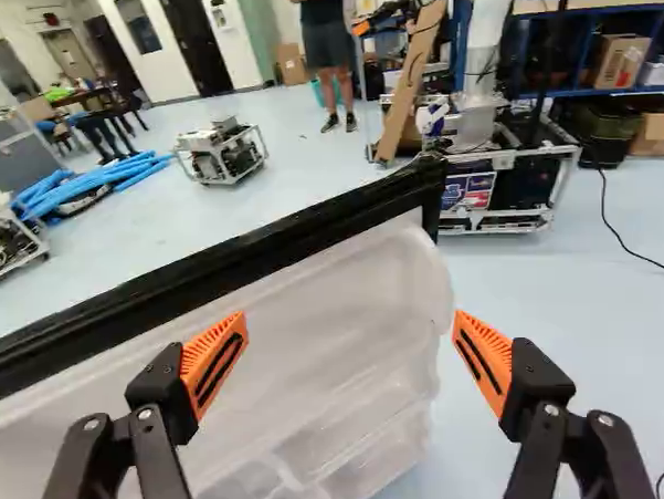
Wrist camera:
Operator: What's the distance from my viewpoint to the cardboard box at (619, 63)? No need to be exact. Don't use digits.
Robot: one hundred thirty-eight centimetres
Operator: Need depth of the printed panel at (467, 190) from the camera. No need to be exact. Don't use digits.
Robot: one hundred sixteen centimetres
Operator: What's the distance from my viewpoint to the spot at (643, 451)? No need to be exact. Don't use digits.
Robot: fifty-nine centimetres
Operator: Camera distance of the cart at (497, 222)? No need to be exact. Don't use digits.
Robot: one hundred twenty-three centimetres
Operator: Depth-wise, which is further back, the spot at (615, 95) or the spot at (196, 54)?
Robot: the spot at (196, 54)
